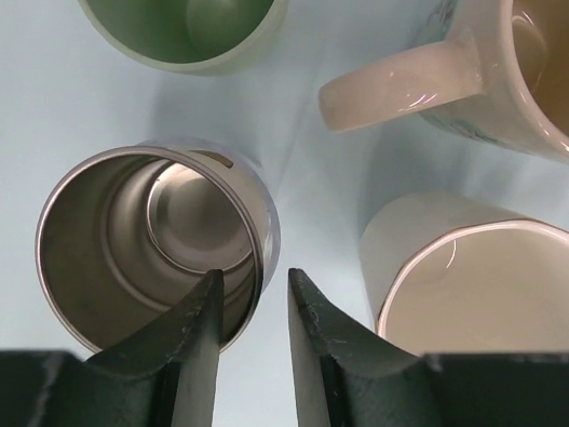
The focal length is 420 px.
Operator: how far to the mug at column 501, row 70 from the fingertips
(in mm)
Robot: Around 97 mm, I'd say.
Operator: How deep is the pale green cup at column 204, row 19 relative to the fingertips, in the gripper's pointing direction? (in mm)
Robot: Roughly 160 mm ahead of the tips.
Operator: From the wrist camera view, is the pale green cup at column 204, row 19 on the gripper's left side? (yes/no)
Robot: yes
